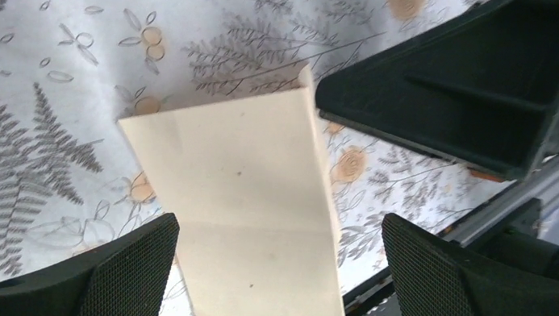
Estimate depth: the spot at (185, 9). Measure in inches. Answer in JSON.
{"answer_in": 7.5}
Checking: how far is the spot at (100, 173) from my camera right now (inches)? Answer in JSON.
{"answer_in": 7.2}
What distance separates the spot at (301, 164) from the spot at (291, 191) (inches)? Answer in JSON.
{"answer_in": 0.6}
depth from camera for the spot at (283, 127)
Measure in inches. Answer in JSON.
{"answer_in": 5.8}
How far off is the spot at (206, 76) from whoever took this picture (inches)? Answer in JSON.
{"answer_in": 8.0}
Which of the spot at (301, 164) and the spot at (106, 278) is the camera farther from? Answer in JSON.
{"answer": "spot at (301, 164)"}
